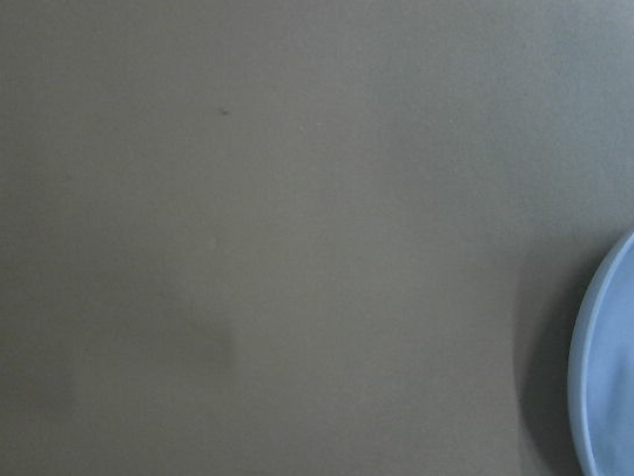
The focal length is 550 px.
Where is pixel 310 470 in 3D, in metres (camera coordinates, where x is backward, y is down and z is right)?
(-0.232, 0.098, -0.003)

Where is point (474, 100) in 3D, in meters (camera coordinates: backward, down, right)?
(-0.266, -0.067, 0.077)

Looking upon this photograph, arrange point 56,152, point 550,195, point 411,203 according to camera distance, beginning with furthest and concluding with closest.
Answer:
point 550,195 → point 411,203 → point 56,152

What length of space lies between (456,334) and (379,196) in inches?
2.96

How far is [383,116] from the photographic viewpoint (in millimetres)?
248

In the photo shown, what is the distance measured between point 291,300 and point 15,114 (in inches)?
4.94

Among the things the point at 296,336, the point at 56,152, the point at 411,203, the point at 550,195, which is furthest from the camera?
the point at 550,195

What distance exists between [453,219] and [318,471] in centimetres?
12.9

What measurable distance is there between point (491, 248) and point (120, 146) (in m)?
0.175

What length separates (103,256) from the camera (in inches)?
8.14

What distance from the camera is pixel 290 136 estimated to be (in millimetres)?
233

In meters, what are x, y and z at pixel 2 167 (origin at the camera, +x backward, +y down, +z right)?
(-0.196, -0.025, -0.112)

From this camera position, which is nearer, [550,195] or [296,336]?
[296,336]

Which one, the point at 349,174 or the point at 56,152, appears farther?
the point at 349,174

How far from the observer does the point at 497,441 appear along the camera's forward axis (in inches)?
10.43

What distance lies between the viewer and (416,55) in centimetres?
25.5

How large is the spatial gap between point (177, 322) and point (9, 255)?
0.210 ft

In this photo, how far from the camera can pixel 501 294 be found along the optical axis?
268 mm

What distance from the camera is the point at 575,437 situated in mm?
257

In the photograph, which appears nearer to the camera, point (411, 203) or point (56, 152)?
point (56, 152)

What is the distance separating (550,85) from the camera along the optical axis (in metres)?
0.282

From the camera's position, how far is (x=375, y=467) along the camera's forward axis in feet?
0.796

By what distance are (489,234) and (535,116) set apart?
68 millimetres
